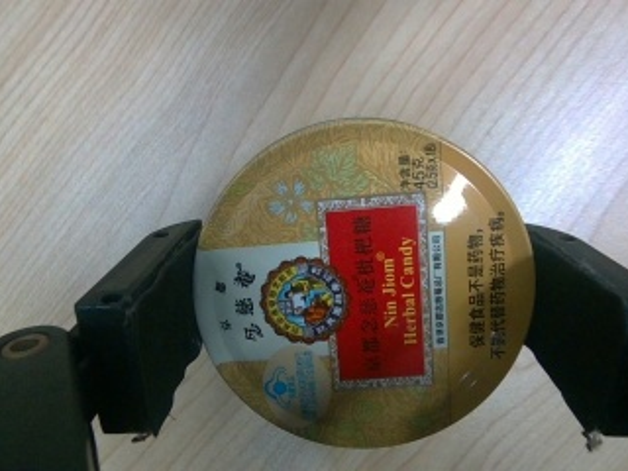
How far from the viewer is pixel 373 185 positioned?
78mm

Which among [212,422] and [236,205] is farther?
[212,422]

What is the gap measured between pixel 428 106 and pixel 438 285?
2.99 inches

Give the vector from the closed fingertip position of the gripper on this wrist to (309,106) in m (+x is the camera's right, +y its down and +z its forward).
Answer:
(-0.012, -0.049, 0.025)

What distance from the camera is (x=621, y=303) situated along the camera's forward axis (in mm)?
65

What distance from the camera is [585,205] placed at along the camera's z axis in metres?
0.134

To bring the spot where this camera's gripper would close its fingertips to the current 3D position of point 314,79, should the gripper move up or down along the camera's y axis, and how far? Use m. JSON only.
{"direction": "up", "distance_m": 0.058}

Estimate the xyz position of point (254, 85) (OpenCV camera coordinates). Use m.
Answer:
(-0.019, -0.049, 0.139)

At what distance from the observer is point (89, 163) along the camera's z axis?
0.476 ft

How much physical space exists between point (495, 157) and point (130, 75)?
4.83 inches

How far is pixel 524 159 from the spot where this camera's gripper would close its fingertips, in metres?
0.068

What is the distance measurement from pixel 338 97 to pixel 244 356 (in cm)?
8.9

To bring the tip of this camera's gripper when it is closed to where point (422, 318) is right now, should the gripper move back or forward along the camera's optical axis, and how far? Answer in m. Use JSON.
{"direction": "back", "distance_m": 0.032}

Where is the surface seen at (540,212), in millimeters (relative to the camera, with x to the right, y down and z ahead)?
(73, -7, 135)

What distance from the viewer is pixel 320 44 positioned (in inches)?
5.38

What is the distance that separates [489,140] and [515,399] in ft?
0.281

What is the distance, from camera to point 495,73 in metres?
0.133

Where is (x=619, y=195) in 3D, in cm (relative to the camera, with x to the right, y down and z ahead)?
(9.7, -1.3, 13.3)

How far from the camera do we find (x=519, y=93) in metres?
0.133

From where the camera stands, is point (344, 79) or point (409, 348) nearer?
point (409, 348)

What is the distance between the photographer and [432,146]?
3.01 inches

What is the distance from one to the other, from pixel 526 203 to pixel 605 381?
0.078 m

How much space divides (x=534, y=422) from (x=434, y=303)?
92 mm

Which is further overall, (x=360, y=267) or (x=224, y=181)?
(x=224, y=181)

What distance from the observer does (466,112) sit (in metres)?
0.135
